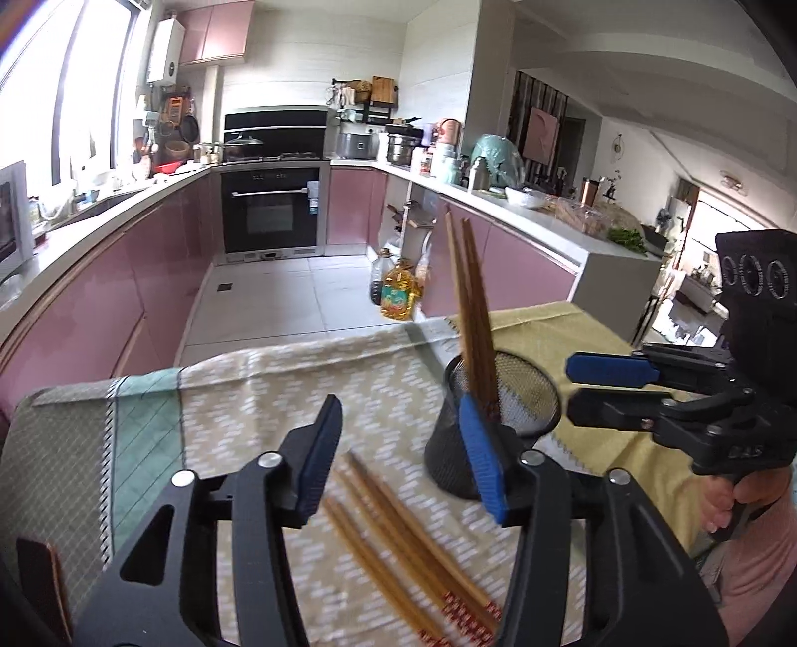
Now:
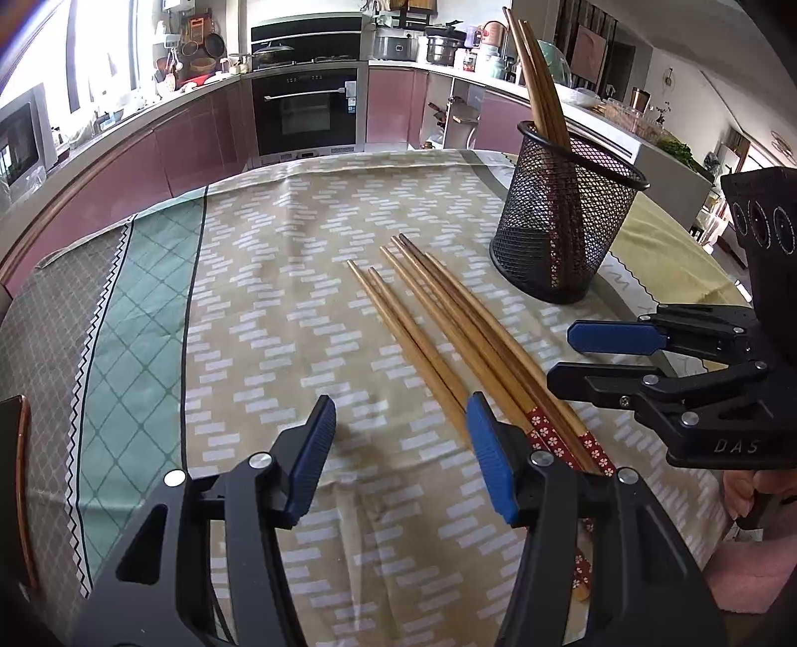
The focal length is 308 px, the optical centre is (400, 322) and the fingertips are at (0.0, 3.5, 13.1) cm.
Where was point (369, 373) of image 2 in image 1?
[333, 575]
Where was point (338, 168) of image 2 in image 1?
[293, 365]
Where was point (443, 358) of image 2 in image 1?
[383, 563]
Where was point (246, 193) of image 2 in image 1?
[215, 391]
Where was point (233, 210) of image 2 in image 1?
[206, 409]
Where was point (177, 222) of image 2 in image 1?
[157, 411]
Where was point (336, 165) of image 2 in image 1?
[292, 361]
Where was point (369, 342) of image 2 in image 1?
[330, 553]
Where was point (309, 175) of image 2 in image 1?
[268, 376]
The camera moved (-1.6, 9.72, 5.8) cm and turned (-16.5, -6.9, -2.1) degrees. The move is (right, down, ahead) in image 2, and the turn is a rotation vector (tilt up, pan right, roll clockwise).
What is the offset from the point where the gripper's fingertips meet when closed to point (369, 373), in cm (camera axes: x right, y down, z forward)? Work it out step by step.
In image 1: (333, 575)
Lens distortion: too large to triangulate
Depth by eye ≈ 14.4 cm
Right of the camera = (x - centre x) × depth / focal length = (369 - 400) × 14.4 / 308 = -1.4 cm
Down from the camera = (y - centre y) × depth / focal length = (373 - 322) × 14.4 / 308 = 2.4 cm
From the fingertips = (right, down, depth) - fingertips = (-1.4, 2.4, 14.4) - (0.0, 3.5, 13.1) = (-1.4, -1.1, 1.3) cm
Would the fingertips close on that exact spot? no
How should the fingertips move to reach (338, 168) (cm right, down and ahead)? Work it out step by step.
In image 1: (293, 365)
Lens distortion: too large to triangulate
Depth by eye ≈ 26.2 cm
Right of the camera ≈ -5.8 cm
Down from the camera ≈ -14.7 cm
From the fingertips = (right, down, depth) - fingertips = (-5.8, -14.7, 26.2) - (0.0, 3.5, 13.1) = (-5.8, -18.2, 13.1) cm
Would the fingertips close on that exact spot? no
